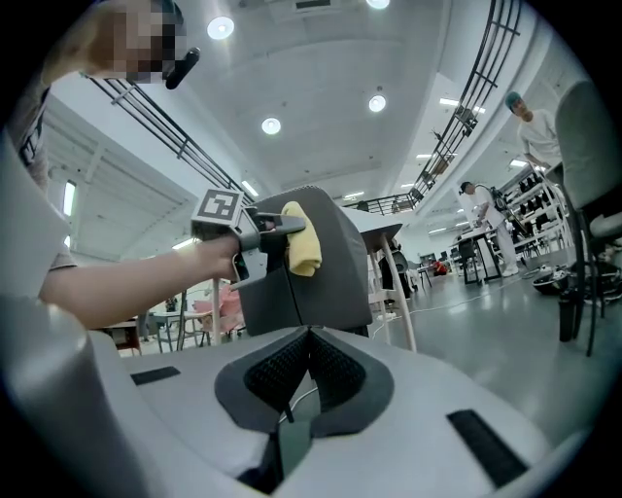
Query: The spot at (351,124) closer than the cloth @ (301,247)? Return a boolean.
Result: False
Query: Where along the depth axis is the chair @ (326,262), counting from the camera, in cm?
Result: 37.1 centimeters.
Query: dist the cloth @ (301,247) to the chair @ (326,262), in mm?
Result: 113 millimeters.
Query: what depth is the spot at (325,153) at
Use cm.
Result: 587.9 centimeters.
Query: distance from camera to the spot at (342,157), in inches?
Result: 243.3 inches.
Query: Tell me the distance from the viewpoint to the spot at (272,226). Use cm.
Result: 25.6 centimeters.
